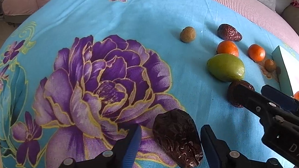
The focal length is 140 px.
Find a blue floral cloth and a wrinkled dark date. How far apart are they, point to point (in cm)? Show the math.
Blue floral cloth: pixel (126, 20), depth ~ 19.9 cm
Wrinkled dark date: pixel (177, 144), depth ~ 10.5 cm
Offset in the image plane ~ 17.3 cm
Depth offset = 19.9 - 10.5 = 9.4 cm
Distance = sqrt(offset in the image plane**2 + depth offset**2) = sqrt(17.3**2 + 9.4**2) = 19.7 cm
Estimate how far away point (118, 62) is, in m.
0.153
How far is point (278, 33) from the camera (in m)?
0.393
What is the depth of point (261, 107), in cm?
10.0
